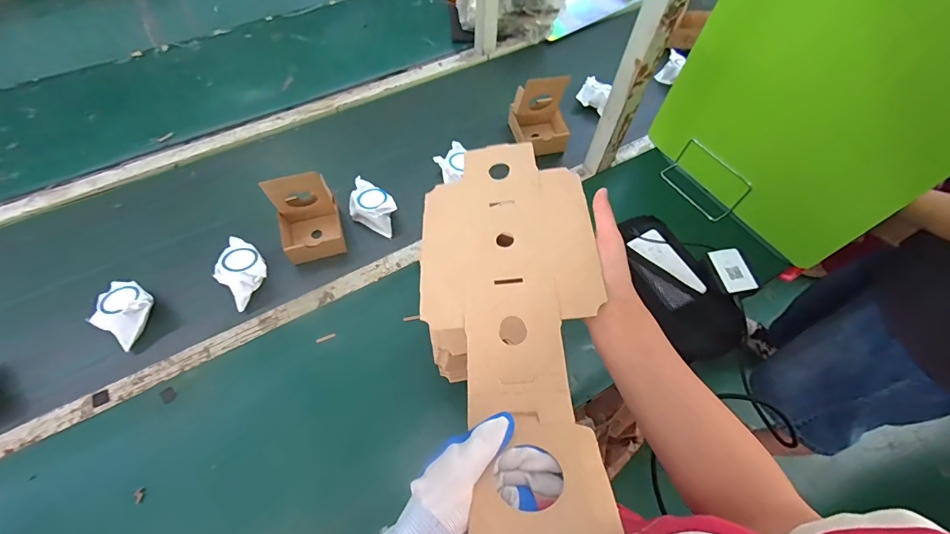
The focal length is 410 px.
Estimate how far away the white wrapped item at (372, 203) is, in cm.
76.9
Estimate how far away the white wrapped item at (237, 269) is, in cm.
69.2
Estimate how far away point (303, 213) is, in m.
0.66
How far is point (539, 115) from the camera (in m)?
0.79
